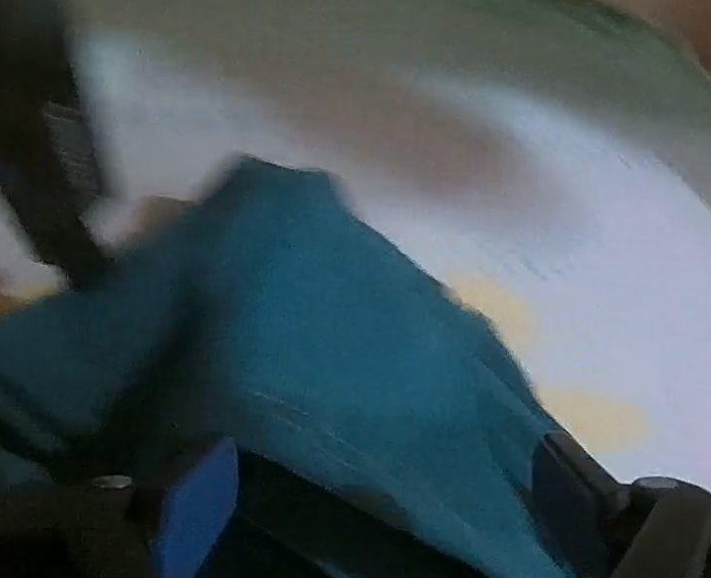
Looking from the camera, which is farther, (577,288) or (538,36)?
(538,36)

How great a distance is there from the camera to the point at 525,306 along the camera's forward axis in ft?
1.235

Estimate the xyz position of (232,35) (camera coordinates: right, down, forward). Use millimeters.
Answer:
(-89, -182, 506)

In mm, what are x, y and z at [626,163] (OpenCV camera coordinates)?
(237, -111, 613)

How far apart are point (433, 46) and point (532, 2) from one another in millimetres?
439

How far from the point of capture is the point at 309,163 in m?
0.408

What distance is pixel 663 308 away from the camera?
434mm

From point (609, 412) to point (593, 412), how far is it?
11 millimetres

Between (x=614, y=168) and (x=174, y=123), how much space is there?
37.5 cm

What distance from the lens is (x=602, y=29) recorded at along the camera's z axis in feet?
3.416

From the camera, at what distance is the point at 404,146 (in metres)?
0.466

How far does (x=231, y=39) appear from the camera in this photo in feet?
1.628

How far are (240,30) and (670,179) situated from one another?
0.401m

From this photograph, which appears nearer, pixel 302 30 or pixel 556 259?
pixel 556 259

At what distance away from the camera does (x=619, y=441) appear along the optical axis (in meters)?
0.318

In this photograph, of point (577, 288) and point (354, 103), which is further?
point (354, 103)

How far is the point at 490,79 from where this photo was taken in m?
0.637

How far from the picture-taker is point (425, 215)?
41.1cm

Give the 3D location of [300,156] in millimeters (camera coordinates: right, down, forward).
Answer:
(-31, -74, 409)

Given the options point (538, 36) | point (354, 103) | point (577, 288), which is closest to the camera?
point (577, 288)

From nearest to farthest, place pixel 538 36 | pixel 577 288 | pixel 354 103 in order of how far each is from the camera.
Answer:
pixel 577 288 < pixel 354 103 < pixel 538 36

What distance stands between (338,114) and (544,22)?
1.928 feet

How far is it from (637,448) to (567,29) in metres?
0.798
